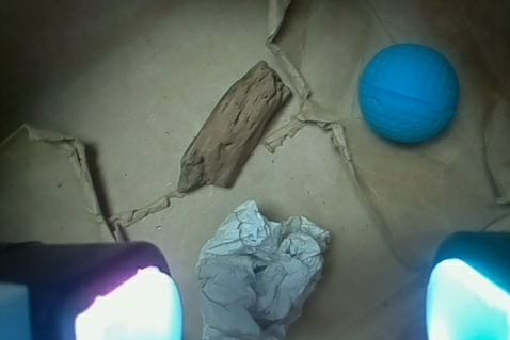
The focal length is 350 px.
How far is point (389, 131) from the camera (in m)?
0.143
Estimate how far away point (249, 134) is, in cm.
15.2
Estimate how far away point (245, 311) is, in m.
0.114
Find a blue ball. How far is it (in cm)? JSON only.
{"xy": [408, 83], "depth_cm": 13.5}
